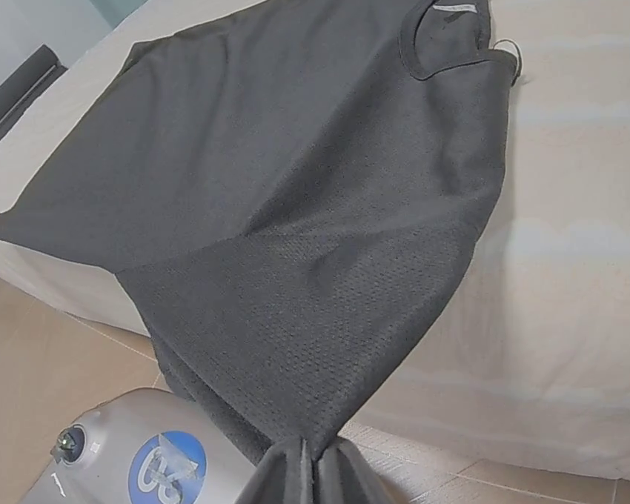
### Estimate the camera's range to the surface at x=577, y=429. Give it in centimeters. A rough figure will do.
Maybe 17 centimeters.

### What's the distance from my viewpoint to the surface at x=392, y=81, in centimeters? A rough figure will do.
It's 23 centimeters away.

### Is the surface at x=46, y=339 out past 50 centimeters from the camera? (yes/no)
yes

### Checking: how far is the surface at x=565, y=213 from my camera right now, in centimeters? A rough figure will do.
Estimated at 15 centimeters.

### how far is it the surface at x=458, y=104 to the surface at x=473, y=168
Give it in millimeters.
roughly 51 millimeters

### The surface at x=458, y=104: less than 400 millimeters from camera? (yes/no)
yes

